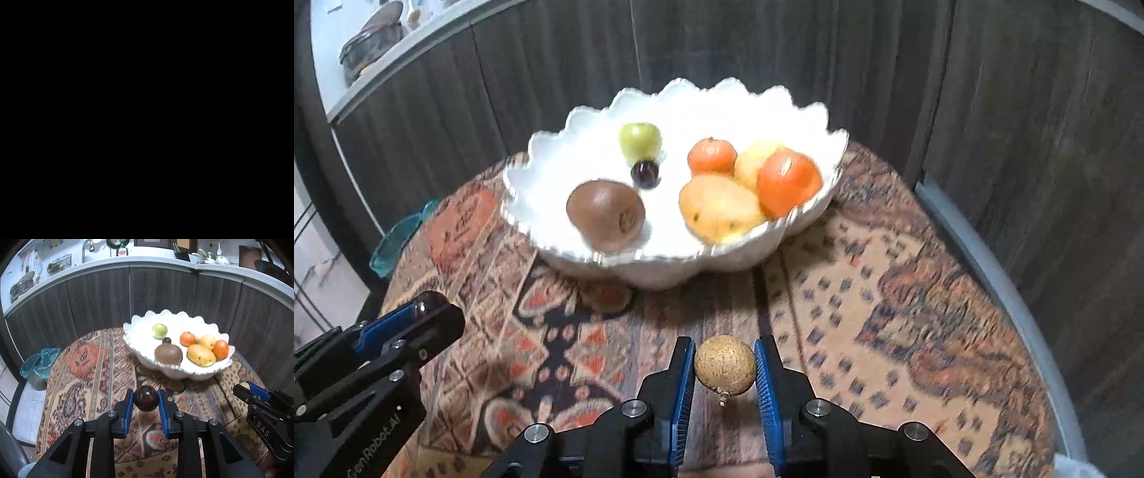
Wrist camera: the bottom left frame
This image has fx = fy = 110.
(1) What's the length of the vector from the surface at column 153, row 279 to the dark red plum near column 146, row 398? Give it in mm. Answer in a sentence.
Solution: The segment joining the surface at column 153, row 279 and the dark red plum near column 146, row 398 has a length of 696 millimeters.
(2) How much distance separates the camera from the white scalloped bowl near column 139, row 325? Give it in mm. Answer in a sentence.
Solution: In camera coordinates, the white scalloped bowl near column 139, row 325 has a depth of 319 millimeters.
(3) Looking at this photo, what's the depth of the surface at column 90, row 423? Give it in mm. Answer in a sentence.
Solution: The surface at column 90, row 423 sits 67 millimeters from the camera.
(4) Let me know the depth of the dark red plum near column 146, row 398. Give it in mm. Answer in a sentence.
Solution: The estimated depth of the dark red plum near column 146, row 398 from the camera is 106 millimeters.
